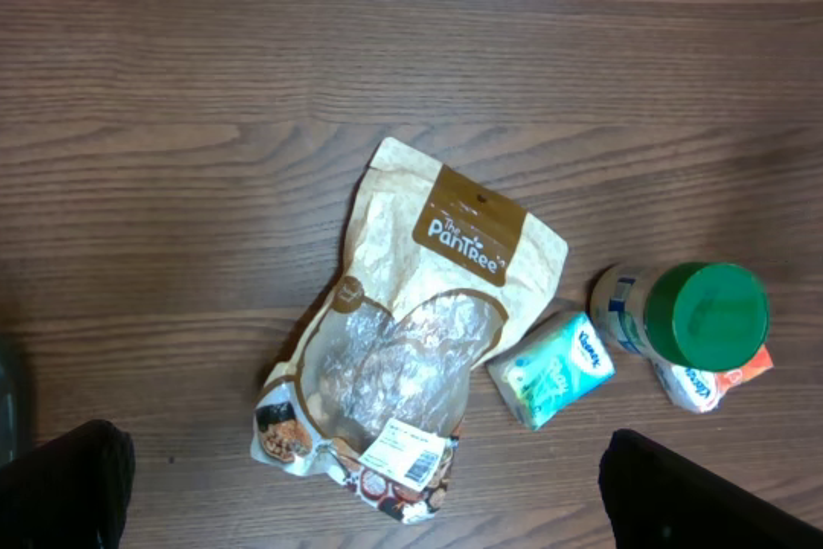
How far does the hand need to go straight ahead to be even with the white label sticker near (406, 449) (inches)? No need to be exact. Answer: 6 inches
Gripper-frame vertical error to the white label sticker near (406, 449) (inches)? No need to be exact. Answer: 6 inches down
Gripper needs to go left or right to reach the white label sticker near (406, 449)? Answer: right
